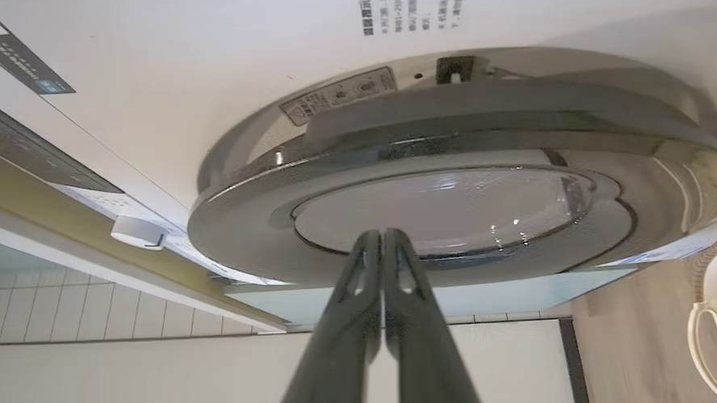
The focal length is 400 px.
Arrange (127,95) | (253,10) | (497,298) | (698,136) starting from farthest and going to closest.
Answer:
(497,298) → (127,95) → (698,136) → (253,10)

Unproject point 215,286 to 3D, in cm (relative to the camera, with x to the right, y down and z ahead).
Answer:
(-22.9, 13.7, 65.6)

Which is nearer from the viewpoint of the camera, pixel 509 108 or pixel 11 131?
pixel 509 108

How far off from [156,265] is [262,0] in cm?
45.4

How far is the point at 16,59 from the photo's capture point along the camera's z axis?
0.641 ft

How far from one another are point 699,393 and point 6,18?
3.170 feet

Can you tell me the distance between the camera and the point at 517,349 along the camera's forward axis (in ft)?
3.936

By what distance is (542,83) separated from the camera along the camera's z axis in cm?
18.4

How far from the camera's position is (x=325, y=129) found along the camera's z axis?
198mm

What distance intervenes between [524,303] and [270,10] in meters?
1.091

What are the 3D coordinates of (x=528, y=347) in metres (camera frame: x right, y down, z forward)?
(0.523, 0.452, 1.199)

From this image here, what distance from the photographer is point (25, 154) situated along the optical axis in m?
0.284

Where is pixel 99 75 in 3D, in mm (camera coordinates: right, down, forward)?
(-132, -64, 207)

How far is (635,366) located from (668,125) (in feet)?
2.969

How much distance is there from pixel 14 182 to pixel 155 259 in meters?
0.200

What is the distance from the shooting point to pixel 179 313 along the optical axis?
112.7cm

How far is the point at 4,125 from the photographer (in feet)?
0.825

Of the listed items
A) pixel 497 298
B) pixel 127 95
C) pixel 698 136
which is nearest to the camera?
pixel 698 136

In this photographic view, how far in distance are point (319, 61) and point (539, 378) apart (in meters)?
1.270

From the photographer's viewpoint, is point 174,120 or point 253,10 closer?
point 253,10

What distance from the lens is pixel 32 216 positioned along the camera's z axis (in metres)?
0.366

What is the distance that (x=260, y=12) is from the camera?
0.548ft

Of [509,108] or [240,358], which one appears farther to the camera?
[240,358]
